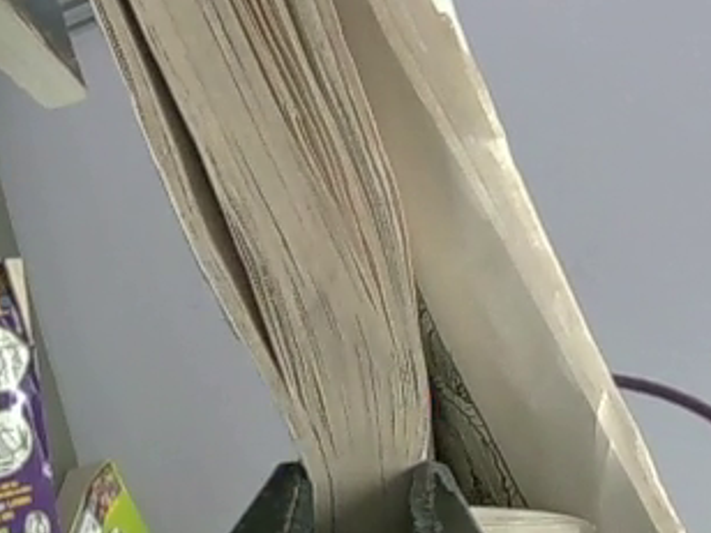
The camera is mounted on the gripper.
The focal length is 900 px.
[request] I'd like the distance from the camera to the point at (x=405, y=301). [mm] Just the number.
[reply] 144
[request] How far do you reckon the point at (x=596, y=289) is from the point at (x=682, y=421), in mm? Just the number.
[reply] 138
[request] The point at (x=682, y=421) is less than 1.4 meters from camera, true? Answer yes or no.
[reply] Yes
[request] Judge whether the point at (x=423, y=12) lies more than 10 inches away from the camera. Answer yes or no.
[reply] No
